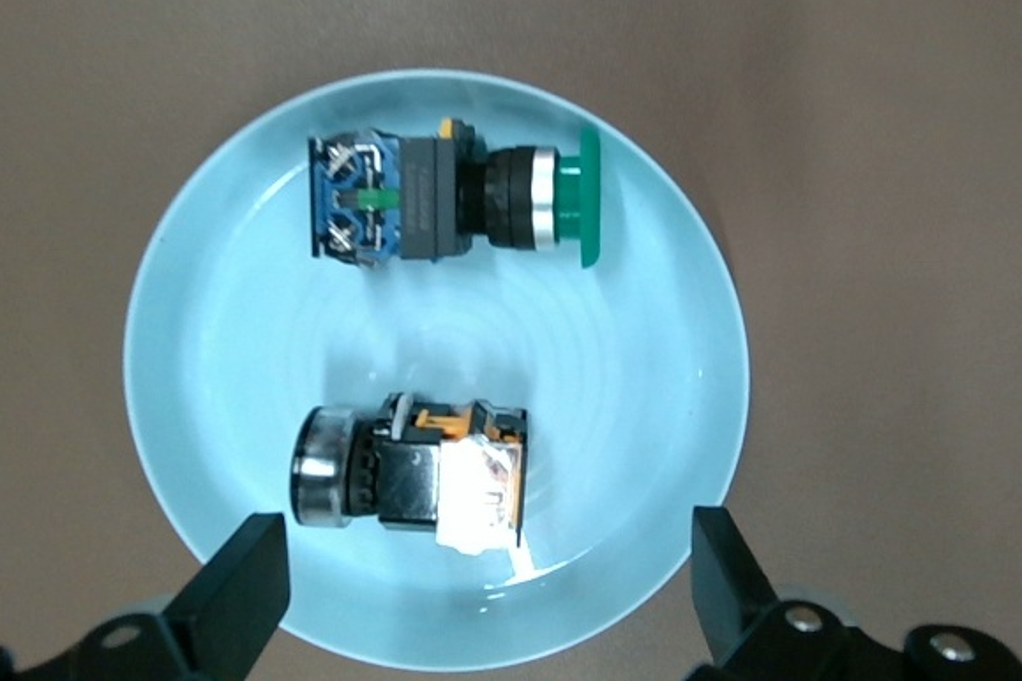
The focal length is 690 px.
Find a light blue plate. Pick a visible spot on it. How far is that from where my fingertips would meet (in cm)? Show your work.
Where the fingertips would meet: pixel (493, 523), depth ≈ 16.4 cm
Light blue plate: pixel (620, 353), depth ≈ 21.4 cm
Ahead = object depth - fingertip depth = 21.4 - 16.4 = 5.0 cm
Right of the fingertips ≈ 3.6 cm
Down from the fingertips ≈ -3.4 cm
Straight-line distance = √(ahead² + right² + down²) = √(5.0² + 3.6² + (-3.4)²) = 7.0 cm
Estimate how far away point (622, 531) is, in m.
0.22
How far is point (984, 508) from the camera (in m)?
0.22
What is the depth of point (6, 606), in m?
0.24
